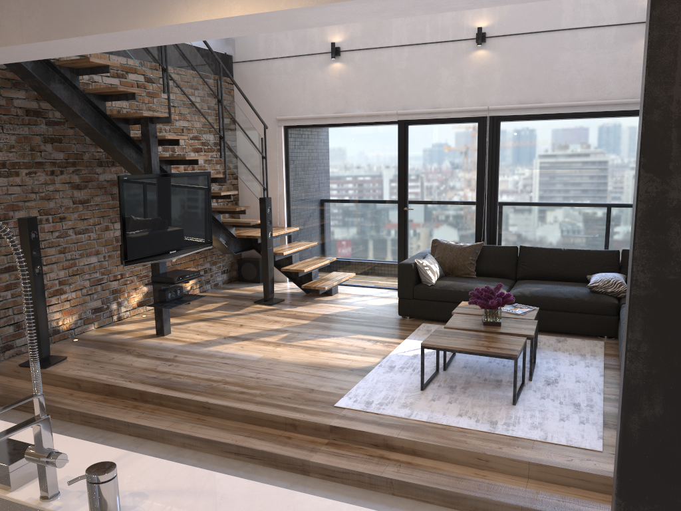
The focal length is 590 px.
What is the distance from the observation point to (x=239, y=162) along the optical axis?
6.23 metres

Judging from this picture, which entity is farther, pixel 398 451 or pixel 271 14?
pixel 398 451

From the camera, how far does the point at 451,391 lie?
4120 mm

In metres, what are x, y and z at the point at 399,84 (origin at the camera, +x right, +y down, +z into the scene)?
(0.68, -2.09, 6.82)

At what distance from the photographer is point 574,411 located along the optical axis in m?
3.77

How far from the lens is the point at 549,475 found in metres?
3.14

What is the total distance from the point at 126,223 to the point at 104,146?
2.91 ft

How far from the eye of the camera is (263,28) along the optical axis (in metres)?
2.72

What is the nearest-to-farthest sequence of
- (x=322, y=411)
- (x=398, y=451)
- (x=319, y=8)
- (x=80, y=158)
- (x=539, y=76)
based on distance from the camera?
(x=319, y=8), (x=398, y=451), (x=322, y=411), (x=80, y=158), (x=539, y=76)

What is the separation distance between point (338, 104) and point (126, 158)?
2.82m

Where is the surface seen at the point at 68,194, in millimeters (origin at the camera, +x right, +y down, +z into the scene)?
(-2504, -645, 5436)

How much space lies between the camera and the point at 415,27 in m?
6.63

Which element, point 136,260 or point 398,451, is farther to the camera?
point 136,260

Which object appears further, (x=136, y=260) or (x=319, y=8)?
(x=136, y=260)

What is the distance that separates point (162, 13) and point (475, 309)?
3.36 m

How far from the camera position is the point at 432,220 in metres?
7.02

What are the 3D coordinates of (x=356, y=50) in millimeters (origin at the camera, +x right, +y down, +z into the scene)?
(184, -2521, 6961)

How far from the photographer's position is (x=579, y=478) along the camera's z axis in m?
3.08

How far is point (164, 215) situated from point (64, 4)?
254cm

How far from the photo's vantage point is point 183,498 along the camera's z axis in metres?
1.63

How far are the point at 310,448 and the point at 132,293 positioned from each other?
3.46m

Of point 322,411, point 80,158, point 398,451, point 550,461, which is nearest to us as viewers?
point 550,461

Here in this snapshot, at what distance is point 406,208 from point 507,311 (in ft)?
8.27
